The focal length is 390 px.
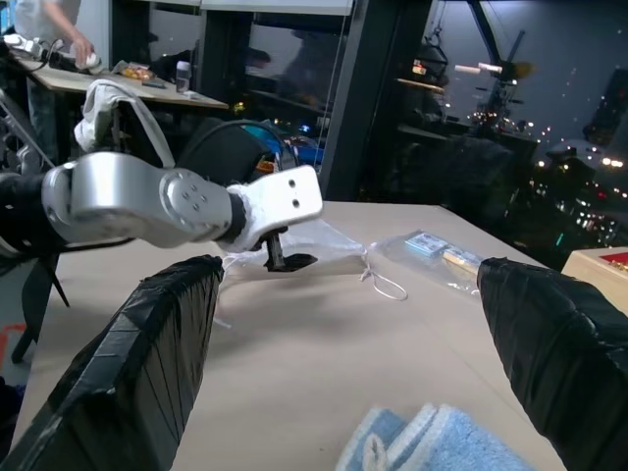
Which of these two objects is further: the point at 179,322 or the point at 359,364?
the point at 359,364

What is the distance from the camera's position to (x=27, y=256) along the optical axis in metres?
0.28

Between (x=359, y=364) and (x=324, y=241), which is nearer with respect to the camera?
(x=359, y=364)

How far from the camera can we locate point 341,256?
52.1 centimetres

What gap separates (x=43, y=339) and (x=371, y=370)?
275 mm

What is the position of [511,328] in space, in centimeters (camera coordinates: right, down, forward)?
(4.4, 2.0, 8.4)

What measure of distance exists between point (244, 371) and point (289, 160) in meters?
0.19

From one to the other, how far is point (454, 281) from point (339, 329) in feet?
0.72

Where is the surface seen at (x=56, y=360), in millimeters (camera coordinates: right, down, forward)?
(-191, 95, 289)

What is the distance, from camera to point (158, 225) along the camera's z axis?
269 millimetres

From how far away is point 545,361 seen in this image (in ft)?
0.24

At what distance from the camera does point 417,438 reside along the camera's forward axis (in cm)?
25.2

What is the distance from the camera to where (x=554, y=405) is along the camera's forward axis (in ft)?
0.23

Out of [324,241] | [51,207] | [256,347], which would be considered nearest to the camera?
[51,207]

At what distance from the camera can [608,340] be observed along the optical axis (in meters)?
0.06

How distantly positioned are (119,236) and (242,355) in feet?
0.47

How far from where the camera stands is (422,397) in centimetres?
33.0

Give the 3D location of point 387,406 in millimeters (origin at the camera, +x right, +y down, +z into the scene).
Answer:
(63, 141, 316)

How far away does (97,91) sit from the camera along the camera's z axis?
1.36m

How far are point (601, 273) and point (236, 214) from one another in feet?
1.24

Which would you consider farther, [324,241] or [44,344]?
[324,241]

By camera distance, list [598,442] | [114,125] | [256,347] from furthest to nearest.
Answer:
[114,125], [256,347], [598,442]

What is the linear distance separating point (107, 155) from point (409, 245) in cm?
47.5
